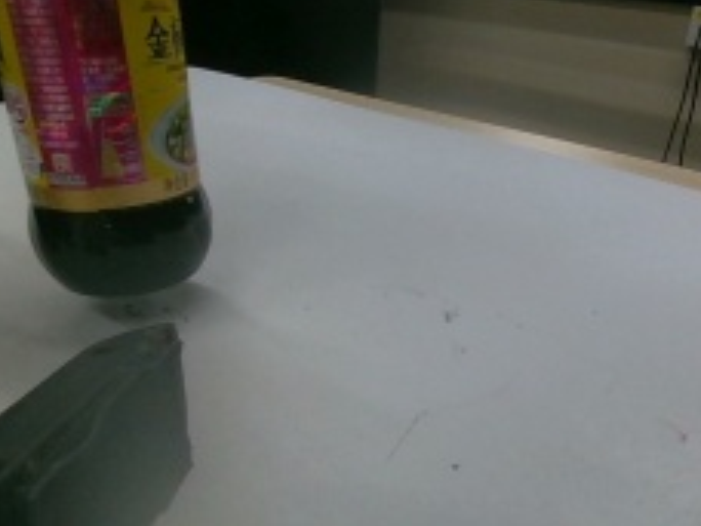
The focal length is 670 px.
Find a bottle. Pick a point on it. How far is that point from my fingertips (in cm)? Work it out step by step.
Where the fingertips would meet: pixel (475, 346), depth ≈ 11.2 cm
Bottle: pixel (96, 90), depth ≈ 22.2 cm
Ahead = object depth − fingertip depth = 22.2 − 11.2 = 11.0 cm
Right of the fingertips ≈ -11.8 cm
Down from the fingertips ≈ -7.9 cm
Total distance = √(ahead² + right² + down²) = √(11.0² + (-11.8)² + (-7.9)²) = 18.0 cm
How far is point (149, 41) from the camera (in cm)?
22.6
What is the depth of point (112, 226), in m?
0.243
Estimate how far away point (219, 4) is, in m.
1.168
